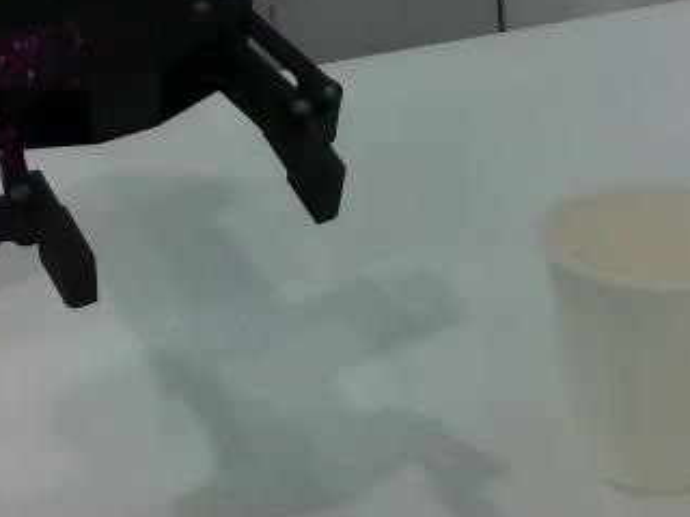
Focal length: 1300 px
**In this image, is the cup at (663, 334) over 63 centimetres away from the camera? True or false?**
False.

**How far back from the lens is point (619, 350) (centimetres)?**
Approx. 39.0 centimetres.

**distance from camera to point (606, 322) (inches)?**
Approx. 15.3 inches.

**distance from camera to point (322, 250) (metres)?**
Approx. 0.599 metres.

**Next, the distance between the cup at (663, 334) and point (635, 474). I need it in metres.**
Approx. 0.060 metres.

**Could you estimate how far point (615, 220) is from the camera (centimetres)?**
Approx. 43.3 centimetres.

